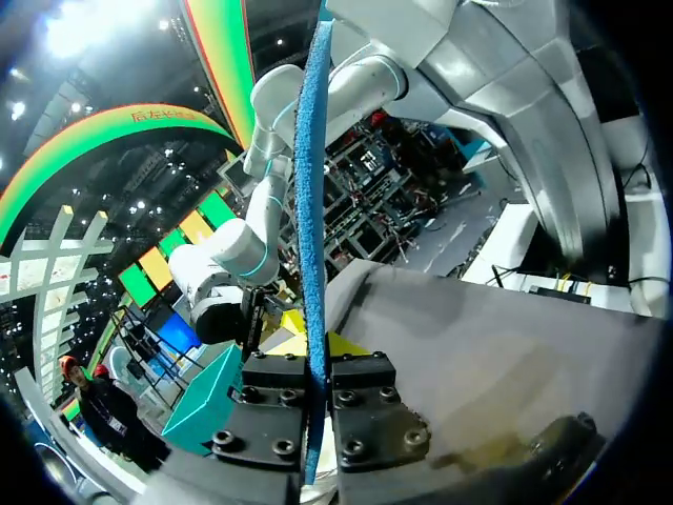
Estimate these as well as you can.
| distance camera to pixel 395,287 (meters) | 0.6 |
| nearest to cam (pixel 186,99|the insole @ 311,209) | insole @ 311,209 |
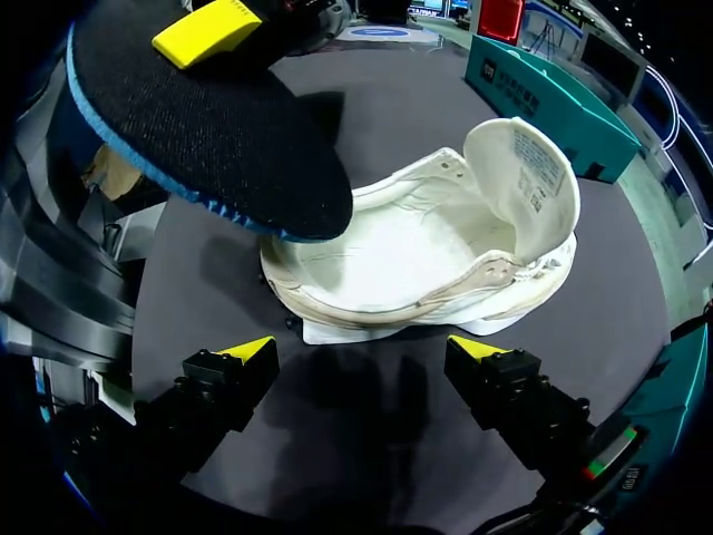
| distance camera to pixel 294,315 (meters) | 0.2 |
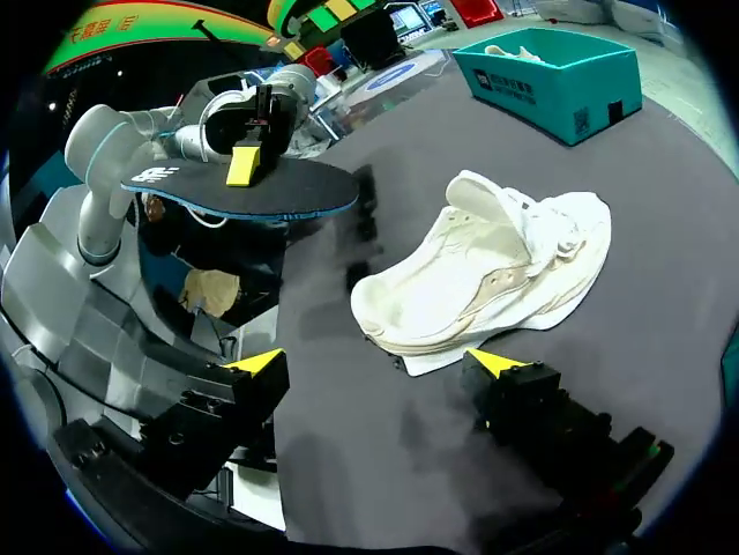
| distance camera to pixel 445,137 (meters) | 0.5 |
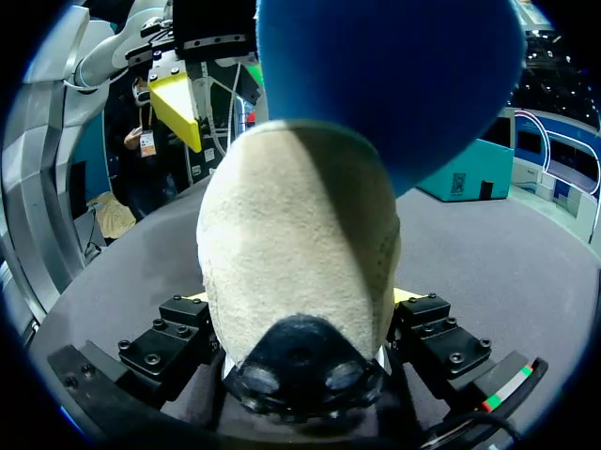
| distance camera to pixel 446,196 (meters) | 0.3 |
